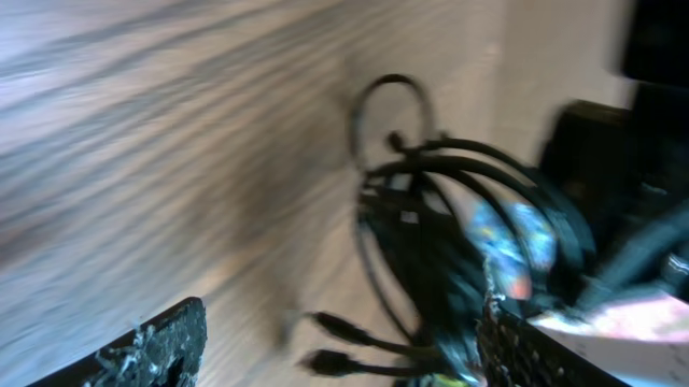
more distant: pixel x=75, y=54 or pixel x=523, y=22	pixel x=523, y=22
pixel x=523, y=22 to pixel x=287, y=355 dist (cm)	87.8
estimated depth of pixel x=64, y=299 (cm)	10.0
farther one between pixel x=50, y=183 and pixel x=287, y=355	pixel x=287, y=355
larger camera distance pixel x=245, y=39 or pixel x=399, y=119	pixel x=399, y=119
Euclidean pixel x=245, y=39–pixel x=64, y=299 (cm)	11.1
